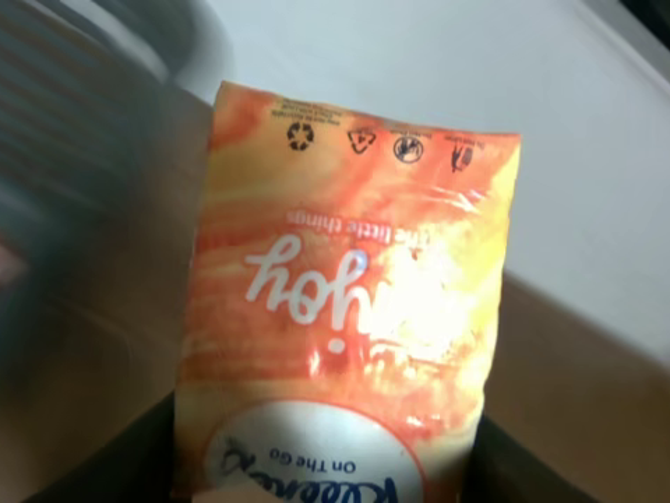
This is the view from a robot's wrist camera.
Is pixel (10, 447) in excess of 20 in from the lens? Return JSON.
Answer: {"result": false}
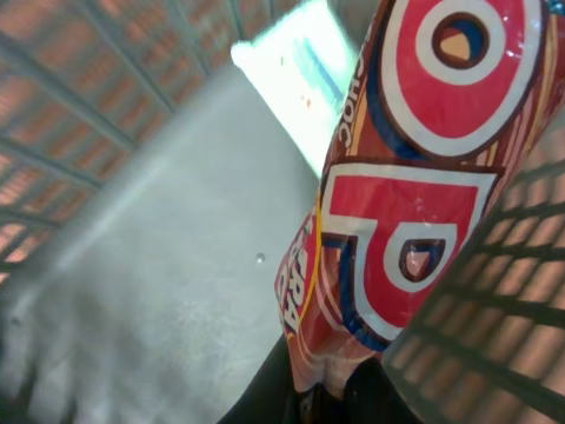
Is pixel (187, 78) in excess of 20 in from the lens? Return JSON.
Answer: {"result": false}
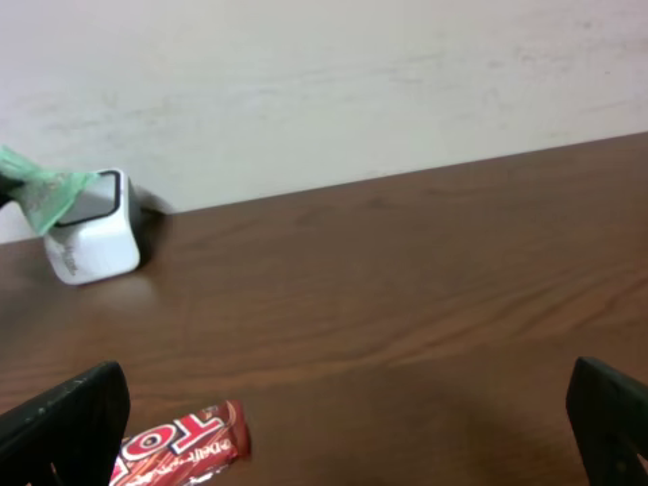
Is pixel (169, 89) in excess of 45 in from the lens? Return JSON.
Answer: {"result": false}
